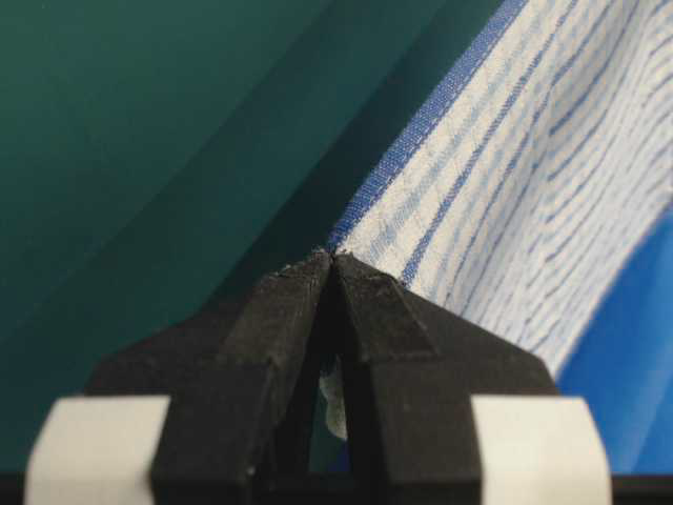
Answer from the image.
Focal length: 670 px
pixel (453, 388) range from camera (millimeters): 87
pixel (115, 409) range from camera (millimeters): 77
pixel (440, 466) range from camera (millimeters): 71
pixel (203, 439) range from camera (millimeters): 74
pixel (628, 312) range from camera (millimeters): 426
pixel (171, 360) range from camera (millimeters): 93
